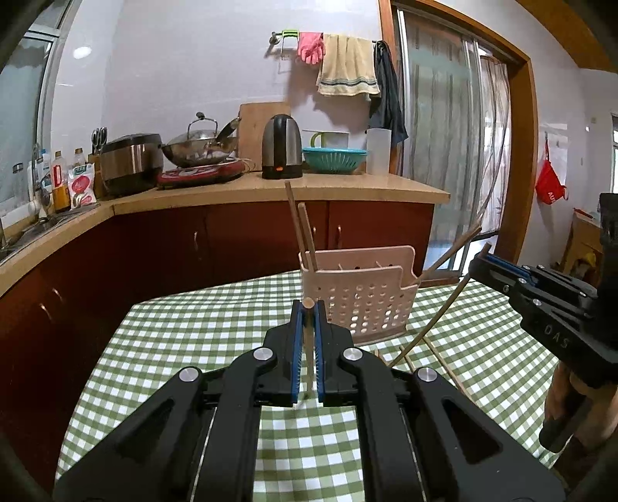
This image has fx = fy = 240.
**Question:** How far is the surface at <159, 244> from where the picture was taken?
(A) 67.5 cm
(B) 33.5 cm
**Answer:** (A) 67.5 cm

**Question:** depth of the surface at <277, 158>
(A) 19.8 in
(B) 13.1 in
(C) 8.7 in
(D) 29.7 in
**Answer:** (D) 29.7 in

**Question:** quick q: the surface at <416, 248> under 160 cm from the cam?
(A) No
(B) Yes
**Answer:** (B) Yes

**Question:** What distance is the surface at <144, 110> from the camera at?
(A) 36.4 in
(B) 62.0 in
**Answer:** (A) 36.4 in

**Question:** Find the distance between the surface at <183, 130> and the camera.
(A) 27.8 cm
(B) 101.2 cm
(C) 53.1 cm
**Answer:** (B) 101.2 cm

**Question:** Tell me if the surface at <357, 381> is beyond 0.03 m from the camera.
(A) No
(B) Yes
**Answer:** (B) Yes

